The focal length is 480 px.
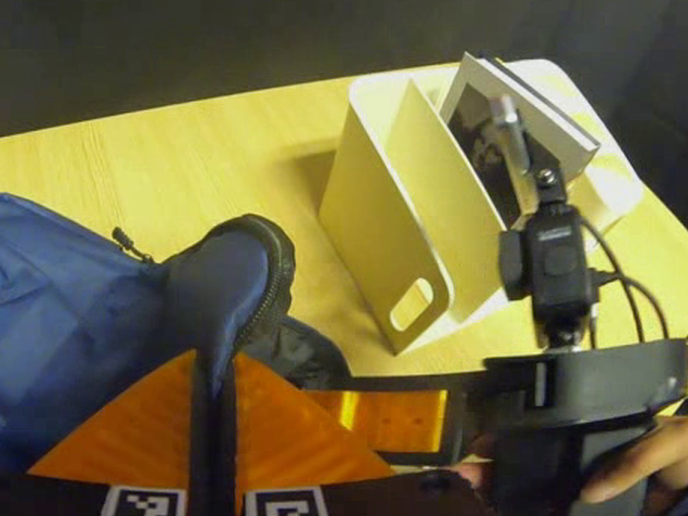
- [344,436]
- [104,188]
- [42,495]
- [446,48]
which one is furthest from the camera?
[446,48]

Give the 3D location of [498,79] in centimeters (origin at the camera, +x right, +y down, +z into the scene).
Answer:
(15.2, -17.2, 39.6)

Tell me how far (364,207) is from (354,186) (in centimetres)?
2.7

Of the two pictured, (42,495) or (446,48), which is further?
(446,48)

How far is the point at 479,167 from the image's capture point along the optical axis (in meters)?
0.455

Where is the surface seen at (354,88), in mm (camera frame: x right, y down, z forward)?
(16, -178, 424)

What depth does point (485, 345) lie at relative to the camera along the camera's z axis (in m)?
0.540

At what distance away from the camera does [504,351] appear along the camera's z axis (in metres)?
0.542

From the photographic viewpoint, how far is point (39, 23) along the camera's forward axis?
348 millimetres

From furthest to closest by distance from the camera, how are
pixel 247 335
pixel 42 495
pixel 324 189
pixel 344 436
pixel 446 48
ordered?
pixel 446 48, pixel 324 189, pixel 247 335, pixel 344 436, pixel 42 495

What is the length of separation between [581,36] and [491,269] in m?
0.939

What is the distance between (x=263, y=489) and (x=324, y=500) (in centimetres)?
1.2

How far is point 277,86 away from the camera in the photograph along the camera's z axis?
0.649 m

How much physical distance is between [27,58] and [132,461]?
0.507 meters

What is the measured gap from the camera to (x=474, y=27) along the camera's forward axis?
73.6 centimetres

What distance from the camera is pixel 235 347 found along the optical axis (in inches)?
5.83

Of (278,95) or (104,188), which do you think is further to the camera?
(278,95)

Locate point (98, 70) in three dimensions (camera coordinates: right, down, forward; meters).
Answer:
(-0.278, -0.243, 0.454)

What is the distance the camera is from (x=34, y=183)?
18.16 inches

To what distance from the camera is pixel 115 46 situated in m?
0.434

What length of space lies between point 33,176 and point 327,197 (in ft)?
1.156

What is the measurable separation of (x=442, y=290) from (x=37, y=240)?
1.075 feet

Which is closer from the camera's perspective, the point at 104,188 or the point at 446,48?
the point at 104,188
